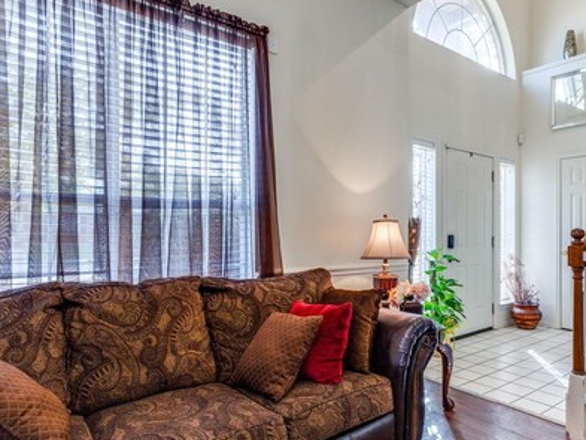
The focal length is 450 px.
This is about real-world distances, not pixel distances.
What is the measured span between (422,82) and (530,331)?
9.79 ft

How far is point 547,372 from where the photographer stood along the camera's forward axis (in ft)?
10.9

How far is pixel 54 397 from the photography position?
1.65m

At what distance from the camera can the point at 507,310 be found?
4.95m

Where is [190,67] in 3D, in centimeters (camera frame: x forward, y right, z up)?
(262, -55, 84)

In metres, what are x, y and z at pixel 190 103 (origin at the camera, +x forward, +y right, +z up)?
(2.60, -0.54, 0.64)

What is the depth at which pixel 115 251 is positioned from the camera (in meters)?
2.36

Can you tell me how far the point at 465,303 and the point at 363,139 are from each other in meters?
2.30

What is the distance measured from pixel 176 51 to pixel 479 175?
3.47 meters

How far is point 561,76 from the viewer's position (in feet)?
15.9

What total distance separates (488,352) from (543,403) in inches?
49.5

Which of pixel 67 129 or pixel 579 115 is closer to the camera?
pixel 67 129

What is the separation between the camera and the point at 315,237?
10.2 feet

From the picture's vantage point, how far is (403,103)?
12.1 ft

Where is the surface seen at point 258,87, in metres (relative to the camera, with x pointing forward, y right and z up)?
(2.82, -0.19, 0.81)

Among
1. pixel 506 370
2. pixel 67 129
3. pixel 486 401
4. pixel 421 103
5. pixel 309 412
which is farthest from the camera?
pixel 421 103

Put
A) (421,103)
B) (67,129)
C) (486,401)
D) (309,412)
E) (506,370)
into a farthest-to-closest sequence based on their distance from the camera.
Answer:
(421,103) → (506,370) → (486,401) → (67,129) → (309,412)

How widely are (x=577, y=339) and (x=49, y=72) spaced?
298 centimetres

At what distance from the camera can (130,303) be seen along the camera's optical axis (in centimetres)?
208

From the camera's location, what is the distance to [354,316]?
7.35ft

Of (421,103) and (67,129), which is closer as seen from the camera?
(67,129)

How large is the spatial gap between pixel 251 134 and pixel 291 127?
13.3 inches

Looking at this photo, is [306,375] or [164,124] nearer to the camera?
[306,375]
